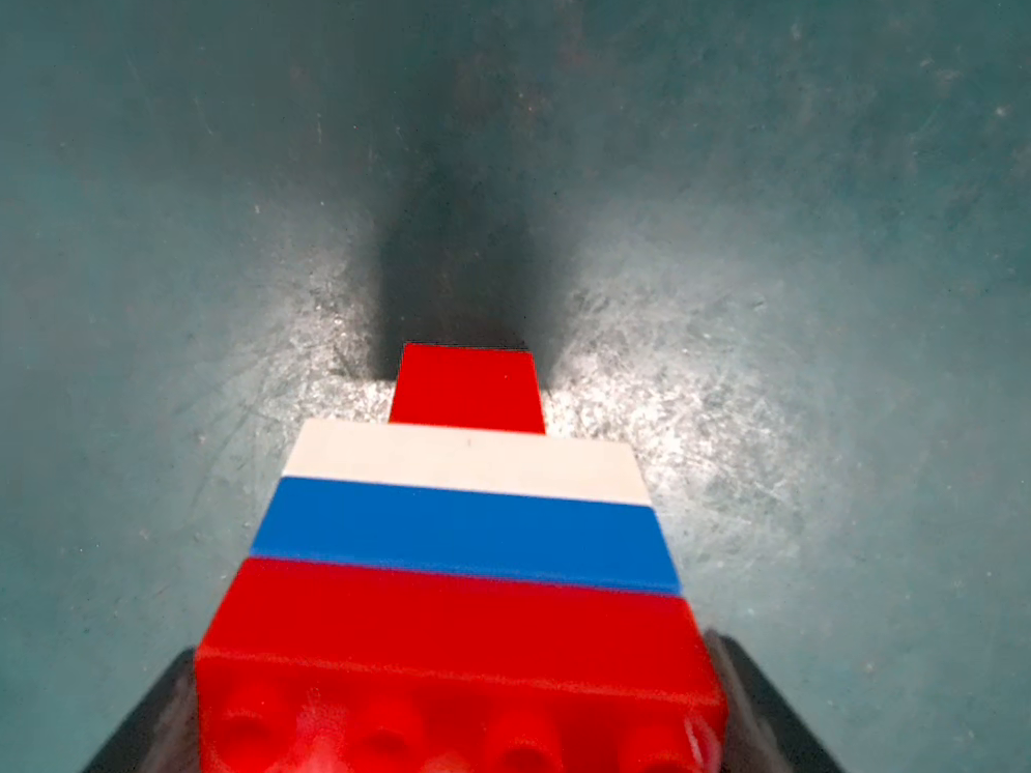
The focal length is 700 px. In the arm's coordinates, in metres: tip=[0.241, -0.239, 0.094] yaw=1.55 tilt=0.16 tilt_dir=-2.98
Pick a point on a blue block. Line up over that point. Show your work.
Blue block: pixel (595, 544)
Going straight down, the gripper lands at: (447, 700)
Error right in the image ≈ 0.020 m
Error up in the image ≈ 0.018 m
Image right, in the arm's axes = (cos(yaw), sin(yaw)) = (cos(1.55), sin(1.55)) = (0.021, 1.000)
Image up, in the arm's axes = (-sin(yaw), cos(yaw)) = (-1.000, 0.021)
Move = error right · image right + error up · image up = 0.020 · (0.021, 1.000) + 0.018 · (-1.000, 0.021) = (-0.018, 0.020) m
Goal = tip + move = (0.241, -0.239) + (-0.018, 0.020) = (0.223, -0.219) m
Distance to move = √((-0.018)² + 0.020²) = 0.027 m
Already lined up (within 0.02 m)? 0.027 ≥ 0.02, so no
